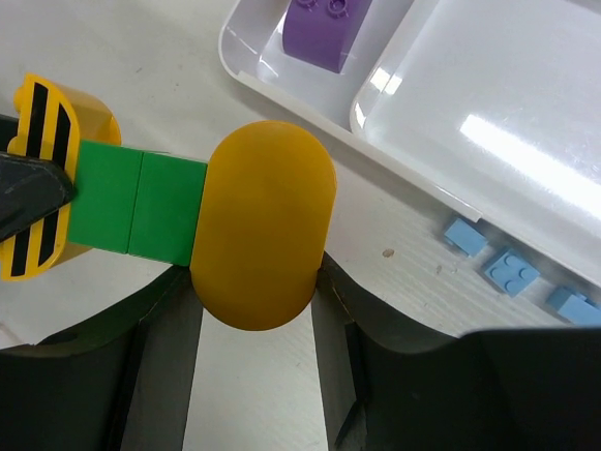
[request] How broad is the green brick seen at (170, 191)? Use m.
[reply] 0.018 m.
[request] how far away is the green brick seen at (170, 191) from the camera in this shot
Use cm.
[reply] 11.9 cm.
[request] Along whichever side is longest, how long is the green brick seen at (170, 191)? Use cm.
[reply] 3.1 cm.
